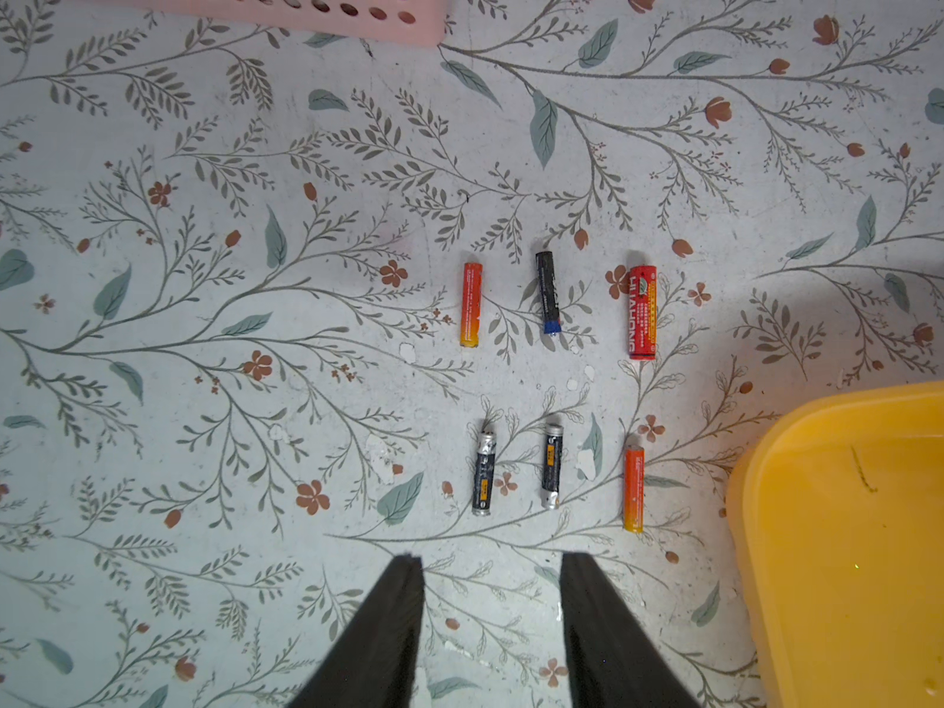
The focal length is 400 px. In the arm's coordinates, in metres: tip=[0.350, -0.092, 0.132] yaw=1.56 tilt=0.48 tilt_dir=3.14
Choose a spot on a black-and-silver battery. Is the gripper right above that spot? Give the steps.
Black-and-silver battery: pixel (488, 441)
Spot straight below the gripper: (503, 448)
Gap right in the picture ≈ -0.009 m
Gap up in the picture ≈ 0.005 m
Picture right, in the arm's axes = (cos(yaw), sin(yaw)) = (cos(1.56), sin(1.56)) = (0.011, 1.000)
Picture up, in the arm's axes = (-sin(yaw), cos(yaw)) = (-1.000, 0.011)
Move = gap right · picture right + gap up · picture up = -0.009 · (0.011, 1.000) + 0.005 · (-1.000, 0.011) = (-0.005, -0.009) m
New position = tip + move = (0.350, -0.092) + (-0.005, -0.009) = (0.345, -0.101) m
Length of the move = √((-0.005)² + (-0.009)²) = 0.010 m
Lined up (within 0.02 m)? 0.010 < 0.02, so yes
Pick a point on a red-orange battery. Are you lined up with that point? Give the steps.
Red-orange battery: pixel (633, 455)
Spot straight below the gripper: (503, 448)
Gap right in the picture ≈ 0.071 m
Gap up in the picture ≈ -0.002 m
Picture right, in the arm's axes = (cos(yaw), sin(yaw)) = (cos(1.56), sin(1.56)) = (0.011, 1.000)
Picture up, in the arm's axes = (-sin(yaw), cos(yaw)) = (-1.000, 0.011)
Move = gap right · picture right + gap up · picture up = 0.071 · (0.011, 1.000) + (-0.002) · (-1.000, 0.011) = (0.003, 0.071) m
New position = tip + move = (0.350, -0.092) + (0.003, 0.071) = (0.353, -0.021) m
Length of the move = √(0.003² + 0.071²) = 0.071 m
Lined up (within 0.02 m)? 0.071 ≥ 0.02, so no
